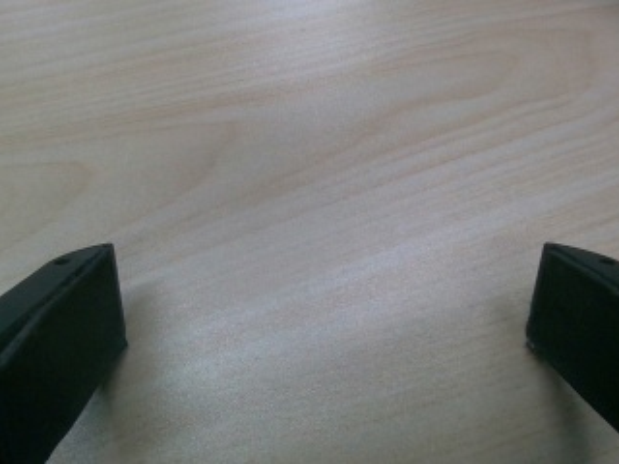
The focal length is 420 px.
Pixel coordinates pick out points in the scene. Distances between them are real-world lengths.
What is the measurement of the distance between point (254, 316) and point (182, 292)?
0.020 meters

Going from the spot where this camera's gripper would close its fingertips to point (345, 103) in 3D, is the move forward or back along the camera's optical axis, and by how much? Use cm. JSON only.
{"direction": "forward", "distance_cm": 2.5}

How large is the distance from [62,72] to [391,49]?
0.115 m

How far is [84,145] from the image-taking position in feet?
0.411

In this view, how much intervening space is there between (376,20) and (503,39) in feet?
0.155

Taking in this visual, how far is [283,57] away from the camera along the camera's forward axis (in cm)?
14.7

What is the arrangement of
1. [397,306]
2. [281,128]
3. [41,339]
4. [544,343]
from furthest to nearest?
[281,128], [397,306], [544,343], [41,339]

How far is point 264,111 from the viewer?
136 millimetres

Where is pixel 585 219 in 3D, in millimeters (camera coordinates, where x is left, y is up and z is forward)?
(-79, 4, 125)

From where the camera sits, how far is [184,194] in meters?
0.120

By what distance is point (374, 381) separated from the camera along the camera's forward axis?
0.100 meters

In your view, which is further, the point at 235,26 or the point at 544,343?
the point at 235,26

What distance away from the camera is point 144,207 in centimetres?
11.7

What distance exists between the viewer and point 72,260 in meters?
0.076

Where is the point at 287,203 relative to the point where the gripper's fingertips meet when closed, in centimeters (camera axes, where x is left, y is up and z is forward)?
(0.9, 1.6, 0.7)

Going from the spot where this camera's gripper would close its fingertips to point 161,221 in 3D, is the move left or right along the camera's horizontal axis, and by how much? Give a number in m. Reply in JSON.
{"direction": "left", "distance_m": 0.044}

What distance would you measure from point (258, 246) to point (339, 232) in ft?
0.075

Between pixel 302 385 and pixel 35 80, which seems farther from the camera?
pixel 35 80

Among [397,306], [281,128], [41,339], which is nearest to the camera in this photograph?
[41,339]

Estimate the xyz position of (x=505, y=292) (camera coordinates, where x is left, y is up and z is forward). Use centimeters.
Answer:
(-5.1, -1.6, 11.3)

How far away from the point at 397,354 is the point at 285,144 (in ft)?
0.228

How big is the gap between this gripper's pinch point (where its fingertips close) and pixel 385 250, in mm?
19

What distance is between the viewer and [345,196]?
123 mm

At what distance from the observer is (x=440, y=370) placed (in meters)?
0.102

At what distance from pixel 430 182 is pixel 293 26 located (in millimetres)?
79

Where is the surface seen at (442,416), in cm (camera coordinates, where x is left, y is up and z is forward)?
(-3.0, -4.2, 9.8)

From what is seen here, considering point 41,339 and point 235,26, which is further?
point 235,26
